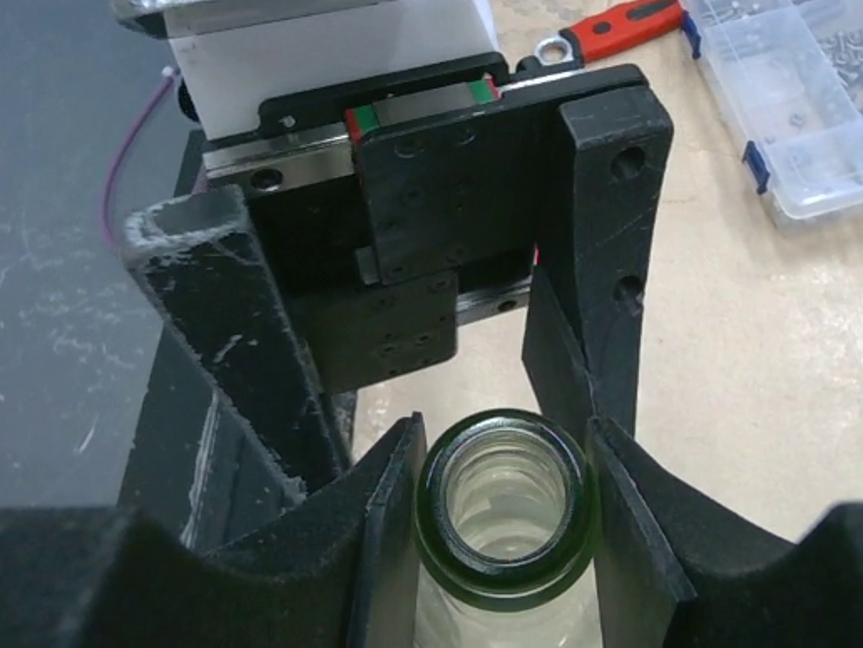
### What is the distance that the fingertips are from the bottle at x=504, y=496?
It's 1.0 in.

